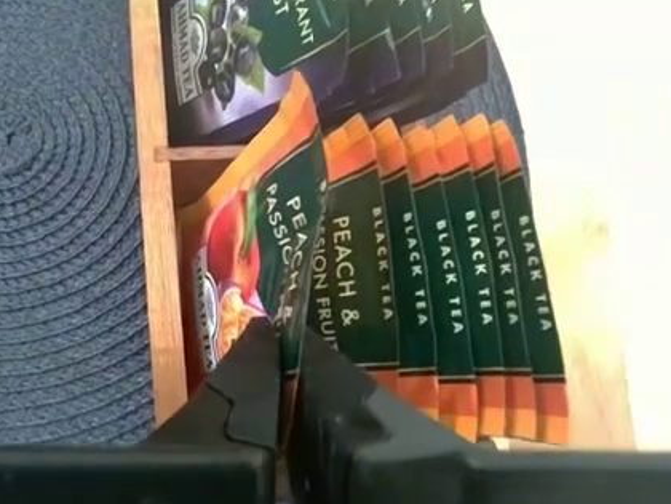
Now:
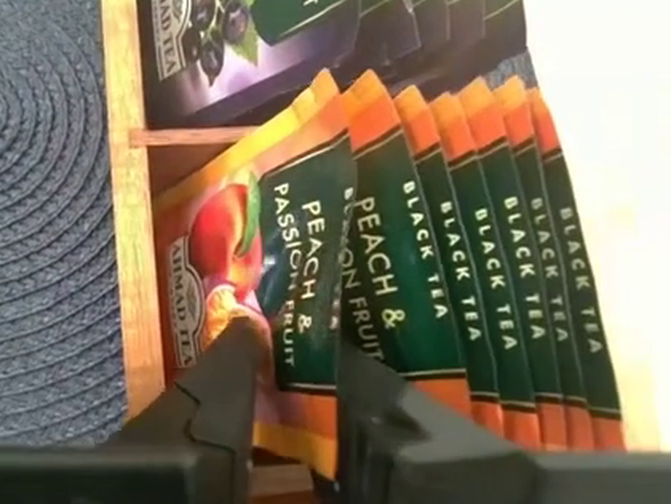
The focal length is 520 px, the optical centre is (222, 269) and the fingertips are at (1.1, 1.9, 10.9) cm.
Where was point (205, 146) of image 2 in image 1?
[219, 161]
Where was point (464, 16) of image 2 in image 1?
[436, 52]
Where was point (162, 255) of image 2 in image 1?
[186, 264]
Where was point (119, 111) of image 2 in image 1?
[146, 131]
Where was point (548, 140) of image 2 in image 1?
[508, 162]
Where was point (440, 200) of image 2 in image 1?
[402, 211]
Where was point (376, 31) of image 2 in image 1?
[361, 66]
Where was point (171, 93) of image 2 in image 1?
[190, 116]
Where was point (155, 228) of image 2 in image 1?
[179, 235]
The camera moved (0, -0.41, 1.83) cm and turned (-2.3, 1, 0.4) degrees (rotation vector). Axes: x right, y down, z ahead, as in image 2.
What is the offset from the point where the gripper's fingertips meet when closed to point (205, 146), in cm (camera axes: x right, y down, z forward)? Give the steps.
Same point in image 1: (219, 161)
Lens distortion: small
Corrected for the turn = (219, 161) rotated by (2.3, -1, -0.4) degrees = (209, 139)
Disparity in y = 139 − 146 = -7 px, too small to triangulate
Depth ≈ 11.5 cm
Right of the camera = (x − centre x) × depth ÷ focal length = (205 − 222) × 11.5 ÷ 520 = -0.4 cm
Down from the camera = (y − centre y) × depth ÷ focal length = (146 − 269) × 11.5 ÷ 520 = -2.7 cm
Offset = (right, down, depth) − fingertips = (-0.4, -2.7, 11.5) − (1.1, 1.9, 10.9) = (-1.5, -4.6, 0.6) cm
Is that point where the fingertips would close? no
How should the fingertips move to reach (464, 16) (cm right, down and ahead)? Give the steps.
Same point in image 1: (436, 52)
Lens distortion: small
Corrected for the turn = (436, 52) rotated by (2.3, -1, -0.4) degrees = (428, 27)
Disparity in x = 428 − 464 = -36 px
Pixels from centre = 428 − 222 = 206 px
Depth = (focal length × move right − pixels from centre × move ahead) ÷ disparity = (520 × 0 − 206 × 1.83) ÷ (-36) = (0 − 376.98) ÷ (-36) = -376.98 ÷ (-36) = 10.5 cm
Right of the camera = (x − centre x) × depth ÷ focal length = (464 − 222) × 10.5 ÷ 520 = 4.9 cm
Down from the camera = (y − centre y) × depth ÷ focal length = (16 − 269) × 10.5 ÷ 520 = -5.1 cm
Offset = (right, down, depth) − fingertips = (4.9, -5.1, 10.5) − (1.1, 1.9, 10.9) = (3.8, -7.0, -0.4) cm
Is that point where the fingertips would close? no
